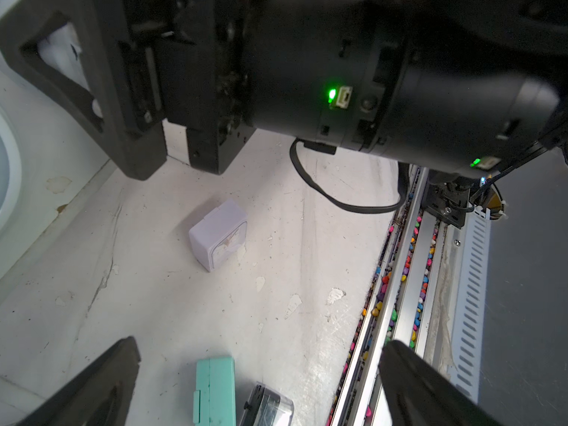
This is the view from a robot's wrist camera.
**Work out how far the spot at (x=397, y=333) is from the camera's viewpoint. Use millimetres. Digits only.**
331

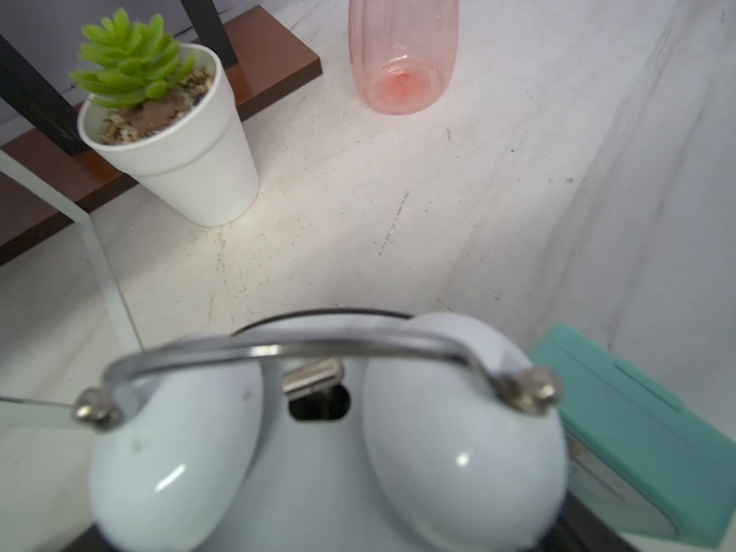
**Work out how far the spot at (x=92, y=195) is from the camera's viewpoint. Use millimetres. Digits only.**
253

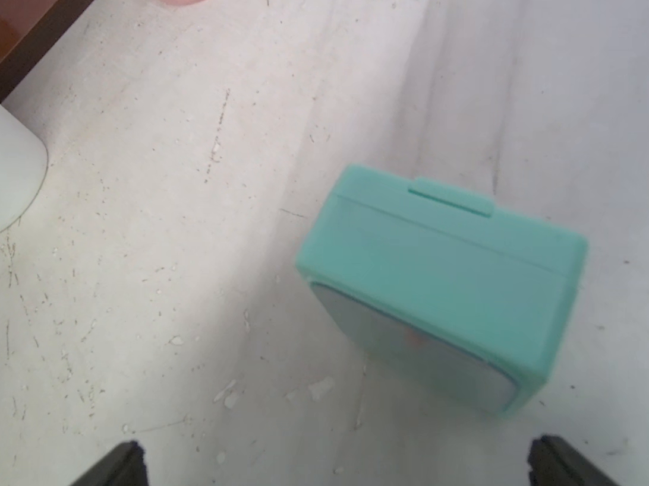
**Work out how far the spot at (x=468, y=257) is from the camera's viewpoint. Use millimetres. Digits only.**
86

